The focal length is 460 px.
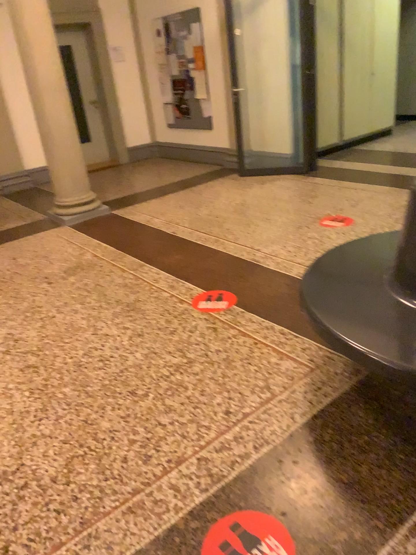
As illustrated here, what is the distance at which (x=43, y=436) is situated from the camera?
203cm

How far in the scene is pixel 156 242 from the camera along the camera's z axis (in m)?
4.16

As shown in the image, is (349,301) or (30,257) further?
(30,257)

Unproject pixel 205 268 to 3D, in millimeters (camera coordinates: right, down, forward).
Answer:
(-9, -20, 3496)

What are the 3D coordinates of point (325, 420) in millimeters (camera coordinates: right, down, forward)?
(495, 625, 1931)

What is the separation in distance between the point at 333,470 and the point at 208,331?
116 centimetres

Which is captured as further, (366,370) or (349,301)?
(366,370)

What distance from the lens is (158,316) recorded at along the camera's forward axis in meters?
2.92

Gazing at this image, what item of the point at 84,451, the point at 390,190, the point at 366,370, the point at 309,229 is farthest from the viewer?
the point at 390,190

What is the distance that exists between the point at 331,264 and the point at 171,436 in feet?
3.64

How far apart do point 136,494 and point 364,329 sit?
1.04m

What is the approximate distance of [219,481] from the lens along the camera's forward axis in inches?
67.4

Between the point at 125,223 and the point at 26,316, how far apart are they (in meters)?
1.93

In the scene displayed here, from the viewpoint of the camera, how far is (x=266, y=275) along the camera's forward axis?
10.7 feet

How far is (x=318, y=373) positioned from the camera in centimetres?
221

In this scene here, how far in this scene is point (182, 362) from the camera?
2.44 m

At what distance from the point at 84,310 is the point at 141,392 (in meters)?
1.06

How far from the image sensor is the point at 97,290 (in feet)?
11.1

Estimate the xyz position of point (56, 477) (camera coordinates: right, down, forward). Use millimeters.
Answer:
(-593, 808, 1812)

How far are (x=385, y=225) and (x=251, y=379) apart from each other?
2318 millimetres

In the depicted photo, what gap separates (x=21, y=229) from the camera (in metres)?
4.95

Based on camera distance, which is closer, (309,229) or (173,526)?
(173,526)

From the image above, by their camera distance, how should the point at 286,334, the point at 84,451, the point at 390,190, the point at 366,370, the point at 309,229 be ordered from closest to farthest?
the point at 84,451 → the point at 366,370 → the point at 286,334 → the point at 309,229 → the point at 390,190
